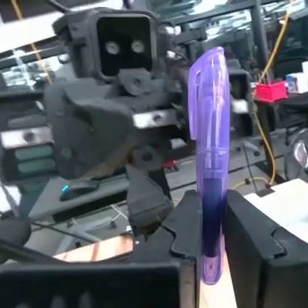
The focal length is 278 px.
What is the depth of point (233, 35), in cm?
362.1
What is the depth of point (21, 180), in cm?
17.3
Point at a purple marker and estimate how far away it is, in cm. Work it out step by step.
Pixel: (208, 128)
Endpoints: (208, 51), (214, 283)
Size in pixels = √((214 - 208)² + (283 - 51)²) = 232 px
True size ≈ 8.4 cm
Depth = focal length × true size / size in pixels = 278 × 8.4 / 232 = 10.1 cm
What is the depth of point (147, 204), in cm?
51.6
